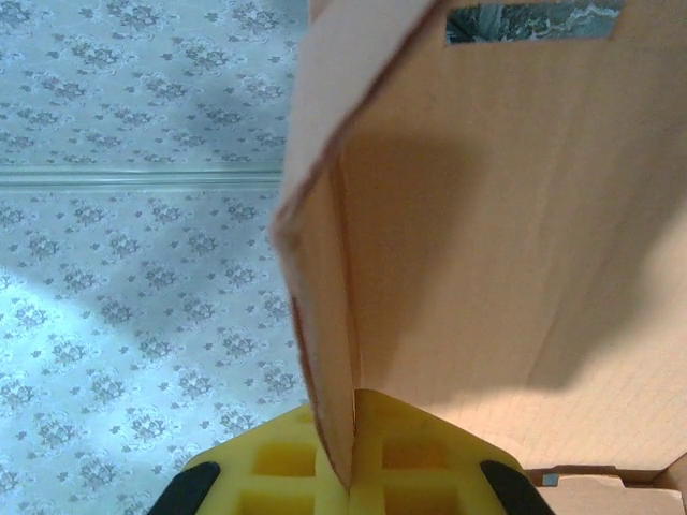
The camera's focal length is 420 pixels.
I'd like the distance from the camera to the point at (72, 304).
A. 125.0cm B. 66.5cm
B
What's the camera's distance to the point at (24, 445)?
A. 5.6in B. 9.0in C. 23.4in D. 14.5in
C
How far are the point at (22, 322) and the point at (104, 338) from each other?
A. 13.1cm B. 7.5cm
A
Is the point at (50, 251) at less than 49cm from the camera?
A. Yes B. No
B
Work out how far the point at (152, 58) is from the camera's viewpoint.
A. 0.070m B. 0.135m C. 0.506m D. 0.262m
C
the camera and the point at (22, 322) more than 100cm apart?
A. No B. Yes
A
